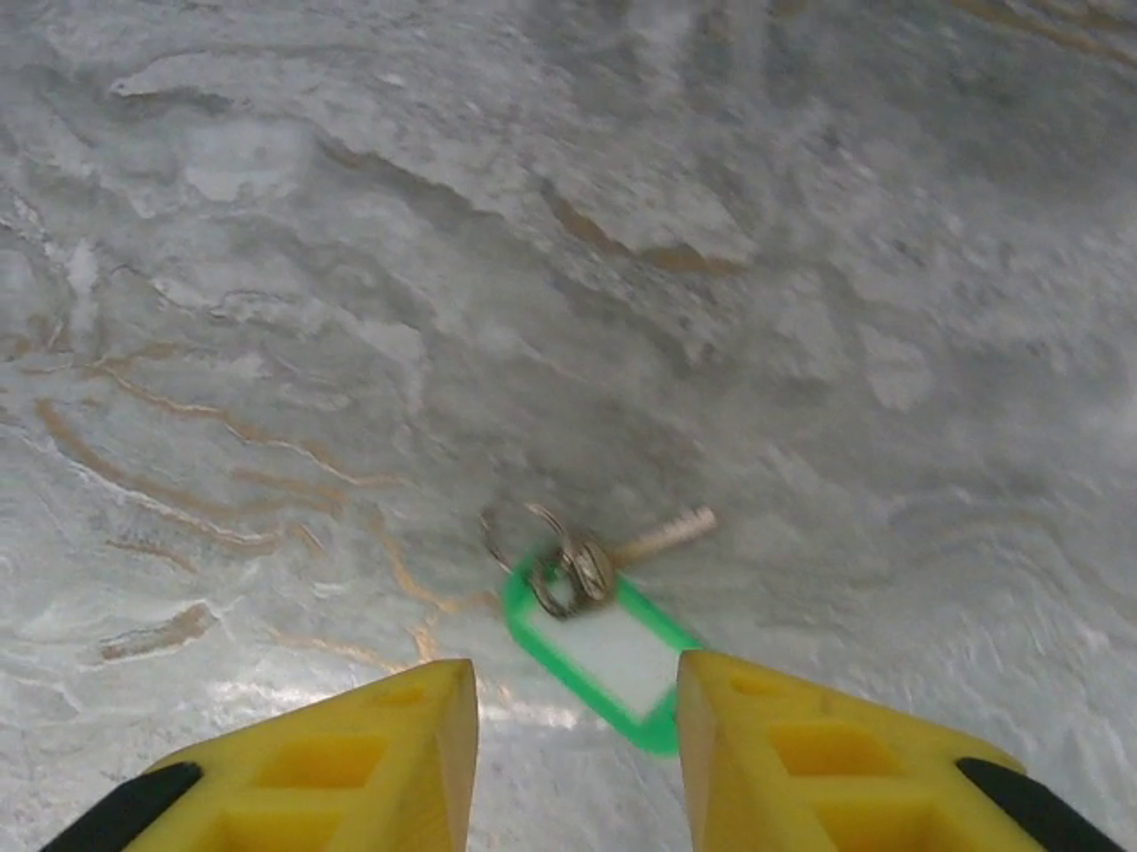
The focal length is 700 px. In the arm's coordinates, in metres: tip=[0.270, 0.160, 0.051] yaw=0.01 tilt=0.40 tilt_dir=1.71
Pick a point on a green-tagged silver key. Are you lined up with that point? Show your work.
Green-tagged silver key: at (613, 645)
Spot straight below the gripper: (587, 609)
Offset right in the picture ~ 0.005 m
Offset up in the picture ~ -0.008 m
Picture right, in the arm's axes = (cos(yaw), sin(yaw)) = (cos(0.01), sin(0.01)) = (1.000, 0.010)
Picture up, in the arm's axes = (-sin(yaw), cos(yaw)) = (-0.010, 1.000)
Move = offset right * picture right + offset up * picture up = 0.005 * (1.000, 0.010) + (-0.008) * (-0.010, 1.000) = (0.005, -0.008) m
Goal = tip + move = (0.270, 0.160) + (0.005, -0.008) = (0.275, 0.152) m
Distance to move = sqrt(0.005**2 + (-0.008)**2) = 0.009 m
Lined up (within 0.02 m)? 0.009 < 0.02, so yes
